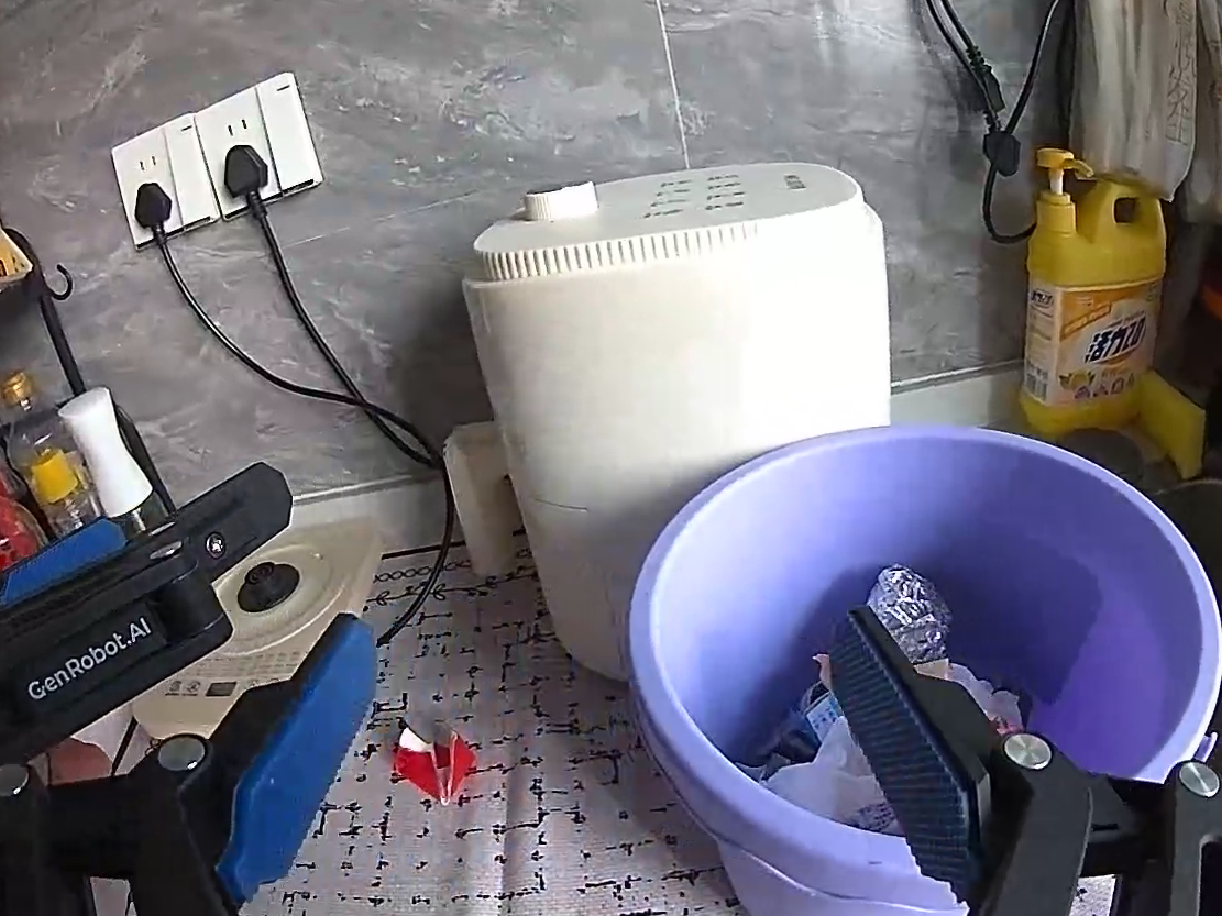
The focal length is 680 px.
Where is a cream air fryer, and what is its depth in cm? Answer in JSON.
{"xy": [664, 330], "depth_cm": 26.2}
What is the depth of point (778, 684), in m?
0.295
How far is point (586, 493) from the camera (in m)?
0.309
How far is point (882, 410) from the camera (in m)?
0.298
